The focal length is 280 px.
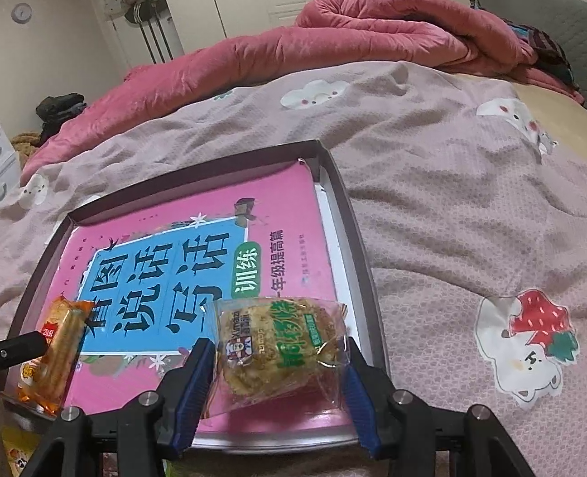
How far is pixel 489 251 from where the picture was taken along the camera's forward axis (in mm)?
156

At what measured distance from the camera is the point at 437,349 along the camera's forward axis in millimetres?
127

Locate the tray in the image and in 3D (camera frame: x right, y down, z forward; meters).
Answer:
(360, 272), at (0.036, 0.018, 0.146)

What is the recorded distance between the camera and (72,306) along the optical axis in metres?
0.16

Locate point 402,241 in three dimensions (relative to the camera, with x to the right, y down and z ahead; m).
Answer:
(0.072, 0.001, 0.174)

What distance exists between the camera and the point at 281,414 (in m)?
0.11

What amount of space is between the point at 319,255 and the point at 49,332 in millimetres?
216

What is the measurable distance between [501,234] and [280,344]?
172 millimetres

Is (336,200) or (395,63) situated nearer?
(336,200)

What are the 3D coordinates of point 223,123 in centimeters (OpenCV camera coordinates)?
(-8.5, -14.7, 32.4)

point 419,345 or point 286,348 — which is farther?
point 419,345

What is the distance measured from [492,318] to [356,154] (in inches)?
7.12

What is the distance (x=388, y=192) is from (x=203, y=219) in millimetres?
152

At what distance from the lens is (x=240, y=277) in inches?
7.09

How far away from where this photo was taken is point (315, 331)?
11.3 cm

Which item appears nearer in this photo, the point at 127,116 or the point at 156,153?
the point at 156,153

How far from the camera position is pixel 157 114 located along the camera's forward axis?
1.770 ft

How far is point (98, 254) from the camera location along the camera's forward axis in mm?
230
